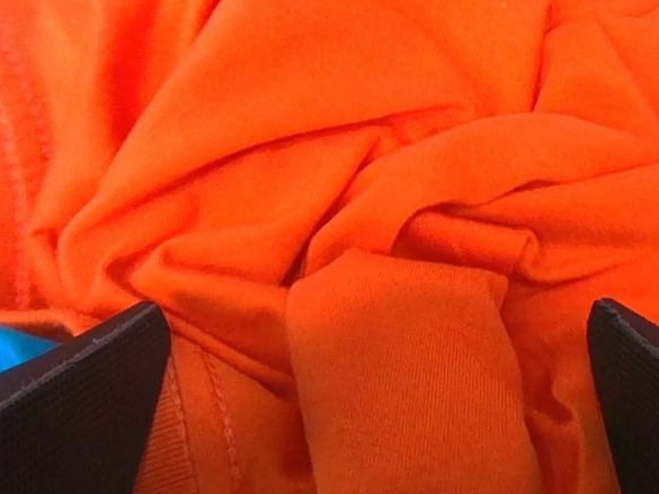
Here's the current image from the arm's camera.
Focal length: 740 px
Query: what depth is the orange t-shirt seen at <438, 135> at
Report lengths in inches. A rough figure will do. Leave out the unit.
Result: 6
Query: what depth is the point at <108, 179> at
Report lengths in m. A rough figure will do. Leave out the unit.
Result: 0.16
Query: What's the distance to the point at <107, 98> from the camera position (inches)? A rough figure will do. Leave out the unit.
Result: 7
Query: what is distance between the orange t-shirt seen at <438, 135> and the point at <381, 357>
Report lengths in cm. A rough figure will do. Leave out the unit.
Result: 5
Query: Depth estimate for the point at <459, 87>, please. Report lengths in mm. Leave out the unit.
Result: 167
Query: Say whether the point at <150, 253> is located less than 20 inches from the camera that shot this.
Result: yes
